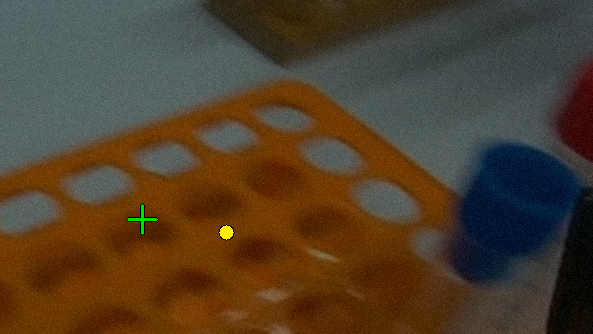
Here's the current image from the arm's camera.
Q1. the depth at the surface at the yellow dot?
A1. By my estimate, the surface at the yellow dot is 7.0 inches from the camera.

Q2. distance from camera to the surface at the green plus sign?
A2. The distance between the lens and the surface at the green plus sign is 7.0 inches.

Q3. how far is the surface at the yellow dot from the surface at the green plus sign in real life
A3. Going straight from the surface at the green plus sign to the surface at the yellow dot covers 0.9 inches.

